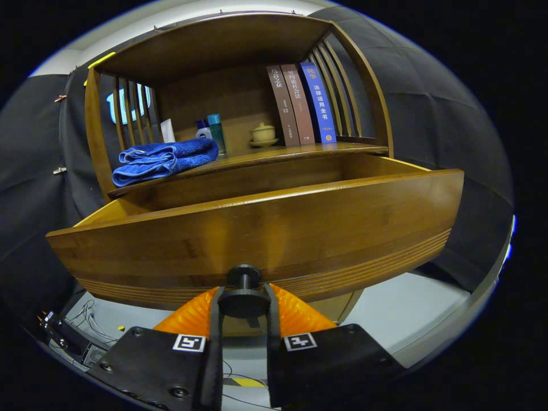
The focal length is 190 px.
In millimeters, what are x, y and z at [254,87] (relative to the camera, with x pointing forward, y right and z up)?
(495, -45, 447)

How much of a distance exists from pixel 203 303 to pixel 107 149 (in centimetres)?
118.1

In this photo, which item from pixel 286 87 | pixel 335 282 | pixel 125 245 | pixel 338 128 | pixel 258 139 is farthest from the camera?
pixel 258 139

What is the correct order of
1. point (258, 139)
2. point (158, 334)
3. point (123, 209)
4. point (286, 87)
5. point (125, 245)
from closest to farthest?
point (158, 334), point (125, 245), point (123, 209), point (286, 87), point (258, 139)

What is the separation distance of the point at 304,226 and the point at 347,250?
50 mm

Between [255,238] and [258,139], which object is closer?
[255,238]

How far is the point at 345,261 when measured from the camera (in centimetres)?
15.0

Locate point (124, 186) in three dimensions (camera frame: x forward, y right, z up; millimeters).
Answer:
(265, -275, 46)

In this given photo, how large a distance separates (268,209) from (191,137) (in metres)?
0.566

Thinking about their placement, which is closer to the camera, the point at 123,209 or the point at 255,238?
the point at 255,238

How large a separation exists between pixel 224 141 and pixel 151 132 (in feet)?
0.768

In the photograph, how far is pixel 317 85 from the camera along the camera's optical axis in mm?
356

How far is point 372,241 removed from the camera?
0.147m

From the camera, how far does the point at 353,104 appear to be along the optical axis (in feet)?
1.073

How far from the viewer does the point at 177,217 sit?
119mm

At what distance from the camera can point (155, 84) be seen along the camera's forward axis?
16.40 inches

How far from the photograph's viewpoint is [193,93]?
480mm

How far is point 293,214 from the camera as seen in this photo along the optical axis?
0.421ft

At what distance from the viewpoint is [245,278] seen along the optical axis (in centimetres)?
12.9

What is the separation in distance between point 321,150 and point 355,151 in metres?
0.061

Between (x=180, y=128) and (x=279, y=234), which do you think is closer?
(x=279, y=234)

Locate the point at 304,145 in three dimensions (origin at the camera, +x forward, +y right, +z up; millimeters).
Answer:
(392, 71, 150)

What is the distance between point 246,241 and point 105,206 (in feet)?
0.904
